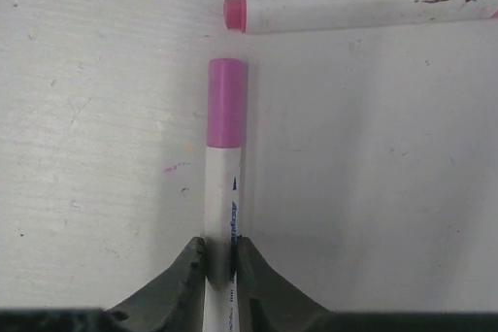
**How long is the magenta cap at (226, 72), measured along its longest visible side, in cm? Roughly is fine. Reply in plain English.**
The overall length of the magenta cap at (226, 72) works out to 3 cm.

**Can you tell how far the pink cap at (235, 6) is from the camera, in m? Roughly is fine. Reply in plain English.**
Looking through the camera, the pink cap at (235, 6) is about 0.12 m away.

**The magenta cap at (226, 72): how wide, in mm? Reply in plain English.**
The magenta cap at (226, 72) measures 14 mm across.

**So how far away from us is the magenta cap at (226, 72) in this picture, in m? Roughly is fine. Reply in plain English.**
Measured from the camera, the magenta cap at (226, 72) is 0.13 m away.

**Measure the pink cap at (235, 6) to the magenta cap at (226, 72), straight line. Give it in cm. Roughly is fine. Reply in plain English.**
The distance of the pink cap at (235, 6) from the magenta cap at (226, 72) is about 2 cm.

